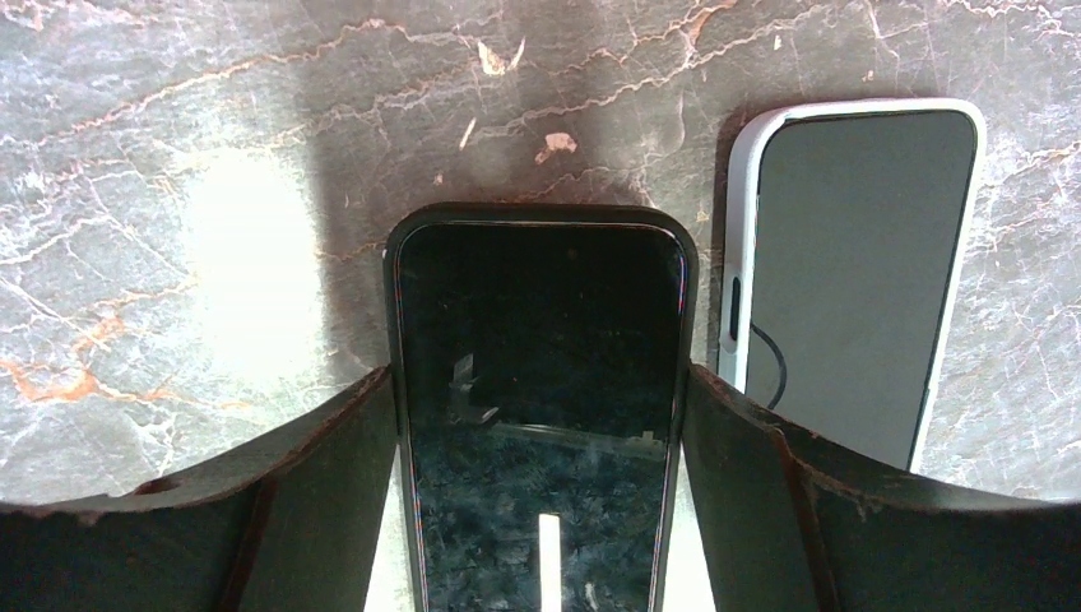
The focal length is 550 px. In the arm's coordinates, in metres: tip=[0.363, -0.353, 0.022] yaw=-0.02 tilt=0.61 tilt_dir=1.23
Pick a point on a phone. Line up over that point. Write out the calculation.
Phone: pixel (853, 172)
Spot straight below the gripper: (542, 376)
Error right in the image ≈ 0.085 m
Error up in the image ≈ 0.054 m
Image right, in the arm's axes = (cos(yaw), sin(yaw)) = (cos(-0.02), sin(-0.02)) = (1.000, -0.020)
Image up, in the arm's axes = (-sin(yaw), cos(yaw)) = (0.020, 1.000)
Move = error right × image right + error up × image up = 0.085 × (1.000, -0.020) + 0.054 × (0.020, 1.000) = (0.086, 0.052) m
Goal = tip + move = (0.363, -0.353) + (0.086, 0.052) = (0.449, -0.301) m
Distance to move = √(0.086² + 0.052²) = 0.100 m
Lined up to begin with (within 0.02 m)? 0.100 ≥ 0.02, so no
